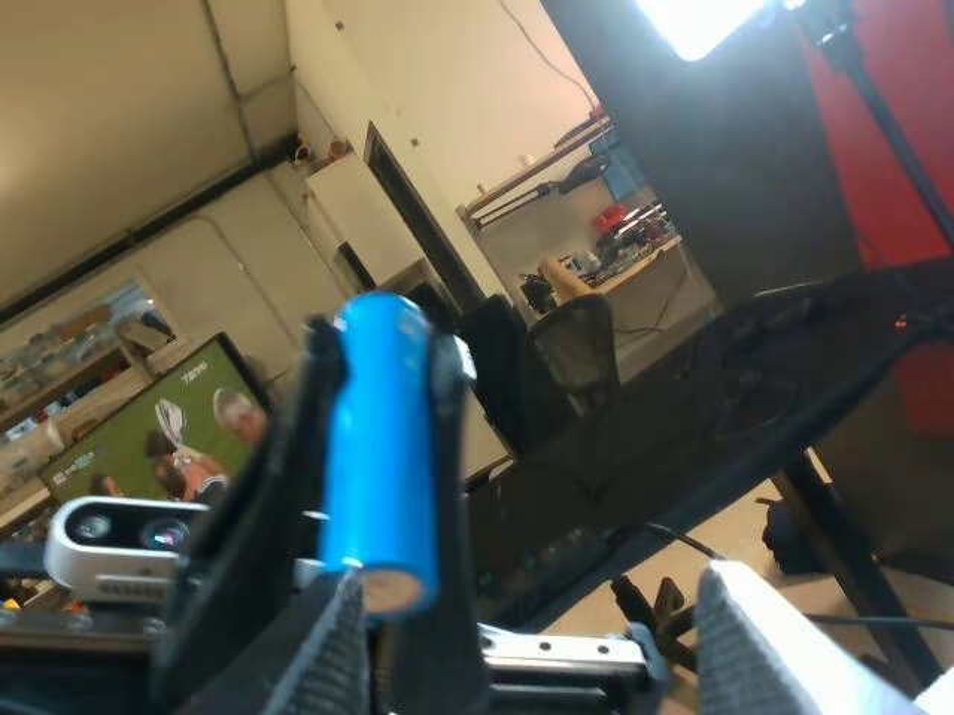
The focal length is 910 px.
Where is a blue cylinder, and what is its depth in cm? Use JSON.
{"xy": [379, 532], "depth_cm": 14.7}
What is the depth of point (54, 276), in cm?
570.1
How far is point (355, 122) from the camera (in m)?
4.820
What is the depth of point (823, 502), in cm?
155.4
